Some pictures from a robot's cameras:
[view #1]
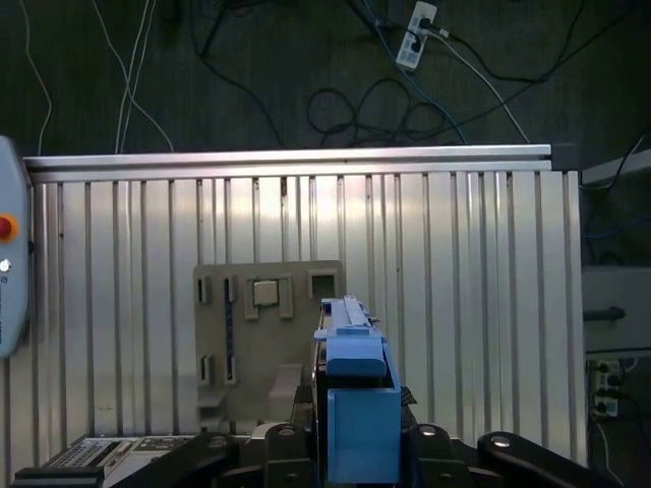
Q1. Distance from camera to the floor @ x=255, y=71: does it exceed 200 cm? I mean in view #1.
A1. no

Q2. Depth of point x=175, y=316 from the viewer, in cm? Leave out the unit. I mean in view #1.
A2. 56.8

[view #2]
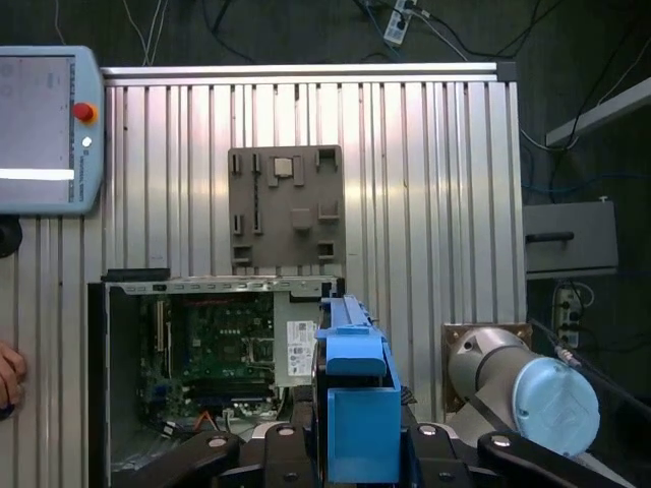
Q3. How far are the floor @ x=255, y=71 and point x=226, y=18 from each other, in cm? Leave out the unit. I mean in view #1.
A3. 21.9

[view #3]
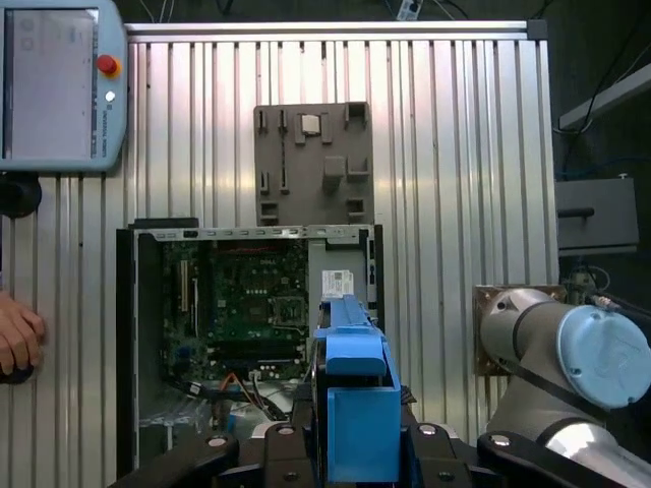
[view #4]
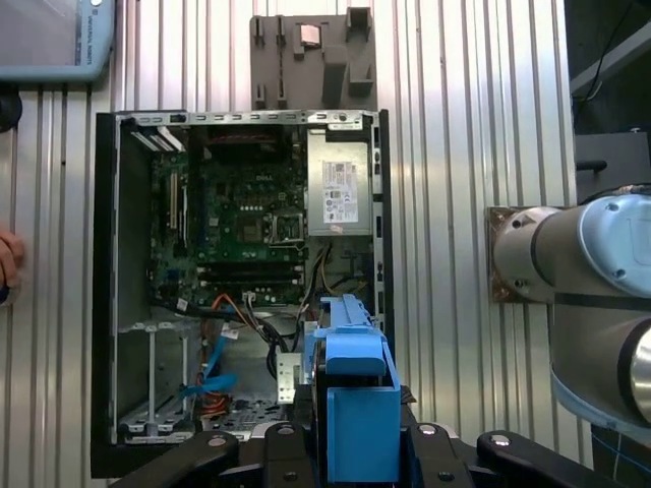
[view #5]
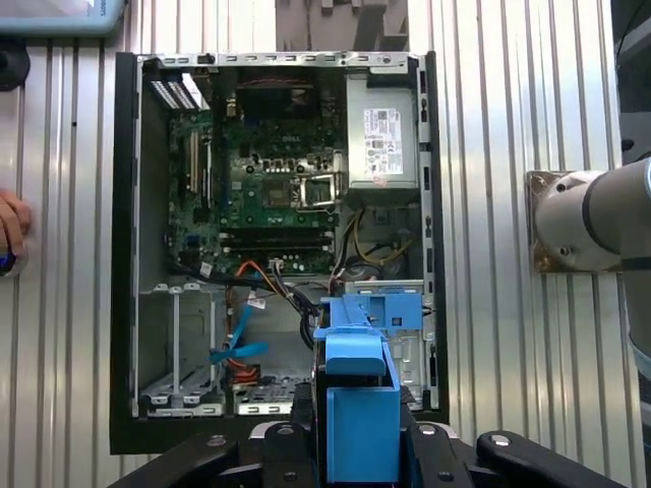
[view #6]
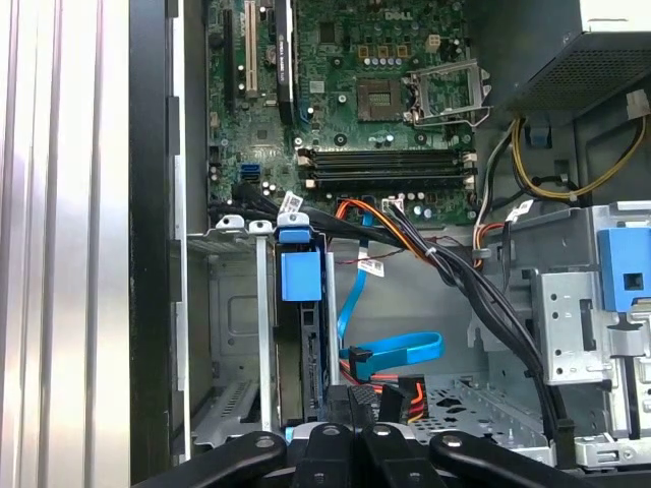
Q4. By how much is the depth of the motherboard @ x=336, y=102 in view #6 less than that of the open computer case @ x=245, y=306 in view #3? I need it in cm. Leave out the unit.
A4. 32.0

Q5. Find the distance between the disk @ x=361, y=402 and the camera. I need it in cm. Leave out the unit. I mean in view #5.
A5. 11.7

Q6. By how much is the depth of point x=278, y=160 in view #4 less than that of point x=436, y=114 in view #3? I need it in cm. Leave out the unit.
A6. 13.9

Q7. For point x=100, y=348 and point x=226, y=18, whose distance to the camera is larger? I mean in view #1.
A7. point x=226, y=18

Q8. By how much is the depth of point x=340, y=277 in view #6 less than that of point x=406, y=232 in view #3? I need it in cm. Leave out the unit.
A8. 35.1

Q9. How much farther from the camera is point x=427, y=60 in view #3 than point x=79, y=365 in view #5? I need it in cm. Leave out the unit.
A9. 15.2

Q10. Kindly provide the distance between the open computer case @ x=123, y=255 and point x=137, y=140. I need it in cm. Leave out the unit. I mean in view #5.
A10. 12.9

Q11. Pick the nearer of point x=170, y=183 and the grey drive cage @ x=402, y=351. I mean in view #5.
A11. grey drive cage @ x=402, y=351

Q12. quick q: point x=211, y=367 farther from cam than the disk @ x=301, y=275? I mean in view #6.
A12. yes

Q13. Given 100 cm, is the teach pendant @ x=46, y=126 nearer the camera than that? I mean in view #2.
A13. yes

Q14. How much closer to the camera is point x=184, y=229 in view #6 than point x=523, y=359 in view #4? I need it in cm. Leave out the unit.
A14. 44.9

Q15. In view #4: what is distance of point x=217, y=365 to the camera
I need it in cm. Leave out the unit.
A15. 63.3

